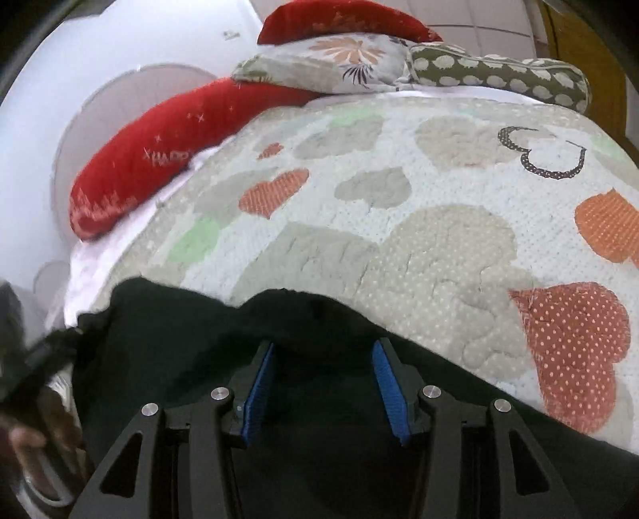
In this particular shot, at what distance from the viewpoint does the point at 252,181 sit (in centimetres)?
30.0

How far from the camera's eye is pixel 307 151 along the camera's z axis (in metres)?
0.29

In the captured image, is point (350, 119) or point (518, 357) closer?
point (518, 357)

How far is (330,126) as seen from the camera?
1.017 ft

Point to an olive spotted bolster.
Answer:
(499, 72)

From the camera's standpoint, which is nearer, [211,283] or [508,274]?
[508,274]

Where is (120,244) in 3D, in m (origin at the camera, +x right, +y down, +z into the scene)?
(-0.481, -0.091, 0.445)

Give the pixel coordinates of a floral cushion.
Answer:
[344,60]

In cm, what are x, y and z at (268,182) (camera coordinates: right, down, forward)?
(-6.3, -12.3, 27.9)

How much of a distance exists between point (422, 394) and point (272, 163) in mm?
328

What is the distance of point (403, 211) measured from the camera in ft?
0.55

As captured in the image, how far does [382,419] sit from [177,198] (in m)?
0.45

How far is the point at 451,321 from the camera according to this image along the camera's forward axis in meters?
0.11

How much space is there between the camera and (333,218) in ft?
0.63

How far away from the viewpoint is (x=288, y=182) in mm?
258

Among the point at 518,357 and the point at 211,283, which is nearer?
the point at 518,357

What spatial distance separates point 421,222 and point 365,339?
93 millimetres

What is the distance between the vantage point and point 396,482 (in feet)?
0.23

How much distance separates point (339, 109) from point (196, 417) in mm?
454
